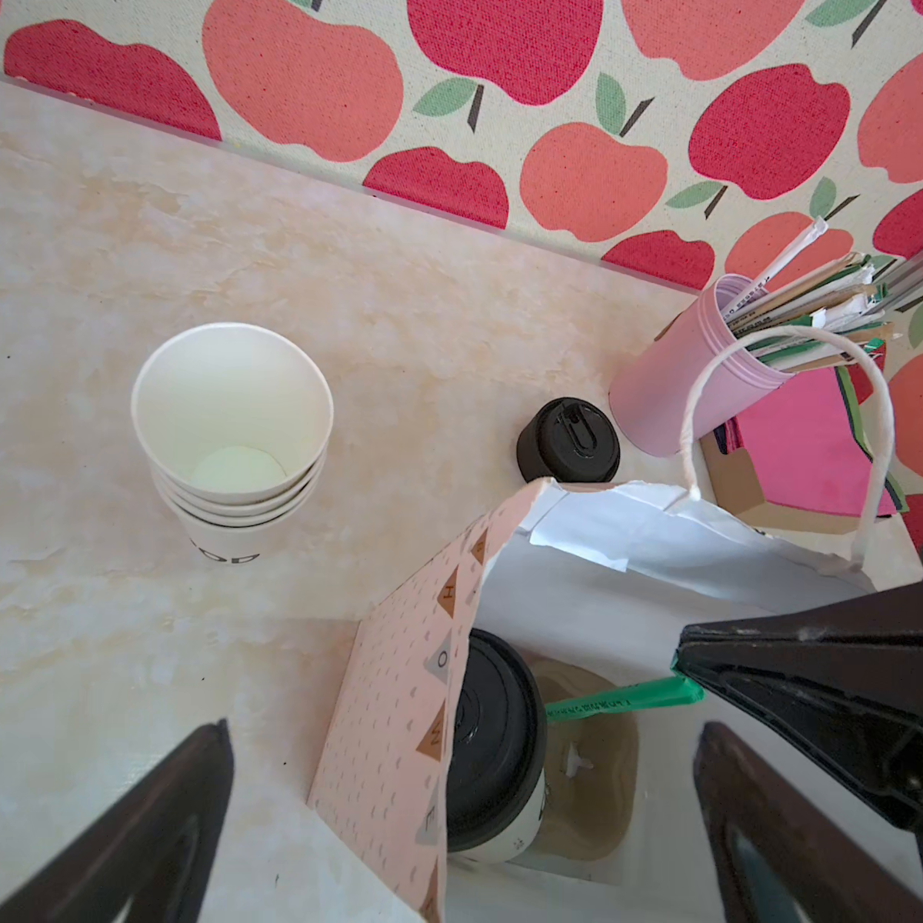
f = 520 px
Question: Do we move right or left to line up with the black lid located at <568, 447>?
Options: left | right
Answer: right

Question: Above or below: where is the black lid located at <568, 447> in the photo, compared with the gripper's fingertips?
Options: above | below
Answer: above

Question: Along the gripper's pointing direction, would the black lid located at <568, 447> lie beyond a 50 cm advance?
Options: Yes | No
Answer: No

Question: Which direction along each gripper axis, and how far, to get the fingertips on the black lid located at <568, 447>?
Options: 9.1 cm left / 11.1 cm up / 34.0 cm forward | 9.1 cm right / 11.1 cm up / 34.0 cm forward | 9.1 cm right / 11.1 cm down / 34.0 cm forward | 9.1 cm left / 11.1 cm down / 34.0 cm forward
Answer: 9.1 cm right / 11.1 cm down / 34.0 cm forward

